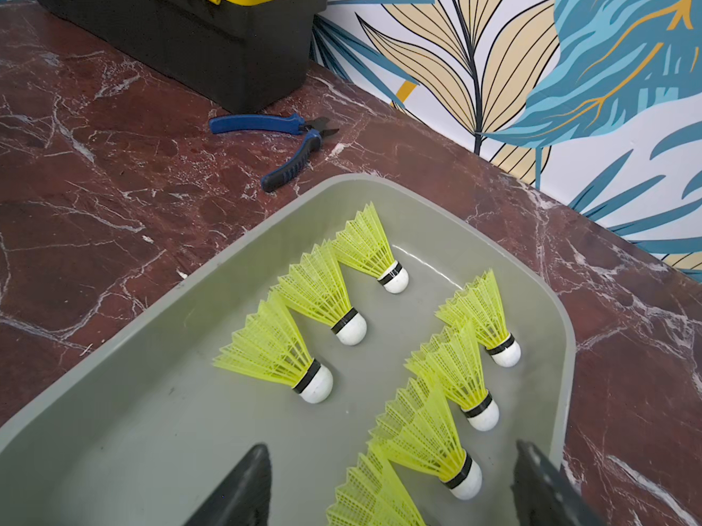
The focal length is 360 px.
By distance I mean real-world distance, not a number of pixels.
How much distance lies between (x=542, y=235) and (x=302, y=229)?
12.70 inches

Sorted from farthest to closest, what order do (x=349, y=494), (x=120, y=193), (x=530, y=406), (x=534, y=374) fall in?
(x=120, y=193), (x=534, y=374), (x=530, y=406), (x=349, y=494)

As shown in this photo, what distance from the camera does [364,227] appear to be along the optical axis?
321 millimetres

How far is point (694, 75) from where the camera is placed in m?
0.378

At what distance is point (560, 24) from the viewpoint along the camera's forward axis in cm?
42.3

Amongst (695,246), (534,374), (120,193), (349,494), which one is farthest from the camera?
(695,246)

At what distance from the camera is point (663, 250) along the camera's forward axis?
49.4 centimetres

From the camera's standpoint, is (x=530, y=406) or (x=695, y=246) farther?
(x=695, y=246)

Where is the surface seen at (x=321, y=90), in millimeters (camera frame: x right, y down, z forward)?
(-42, -247, 554)

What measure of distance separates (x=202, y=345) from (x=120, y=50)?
432 millimetres

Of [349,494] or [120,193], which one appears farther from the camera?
[120,193]

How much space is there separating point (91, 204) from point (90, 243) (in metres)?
0.043

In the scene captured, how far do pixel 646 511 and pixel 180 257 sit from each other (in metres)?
0.438

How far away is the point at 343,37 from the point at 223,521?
0.646 meters

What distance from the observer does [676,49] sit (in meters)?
0.375

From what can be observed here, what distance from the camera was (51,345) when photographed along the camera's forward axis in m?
0.274

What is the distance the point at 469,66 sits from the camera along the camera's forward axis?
1.664 ft

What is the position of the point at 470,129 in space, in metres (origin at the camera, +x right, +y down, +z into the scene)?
(0.194, -0.202, 0.557)

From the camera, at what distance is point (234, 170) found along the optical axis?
0.412m

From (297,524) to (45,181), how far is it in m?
0.351

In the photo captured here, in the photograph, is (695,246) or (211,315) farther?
(695,246)

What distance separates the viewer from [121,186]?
36.9 cm

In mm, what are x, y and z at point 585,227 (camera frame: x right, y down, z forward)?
(340, -48, 481)
